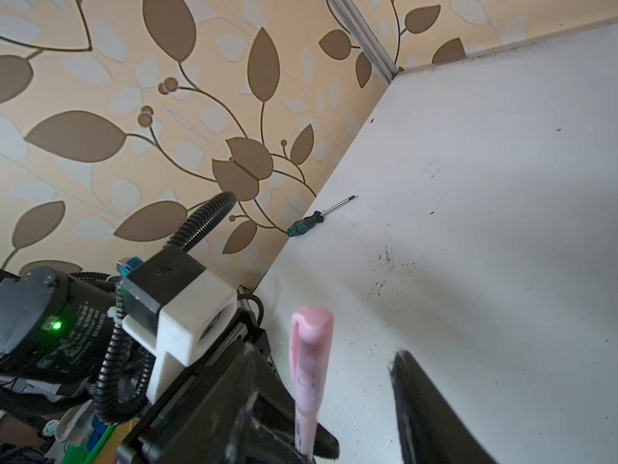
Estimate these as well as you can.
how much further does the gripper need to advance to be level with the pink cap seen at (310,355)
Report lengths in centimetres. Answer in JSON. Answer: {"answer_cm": 0.8}
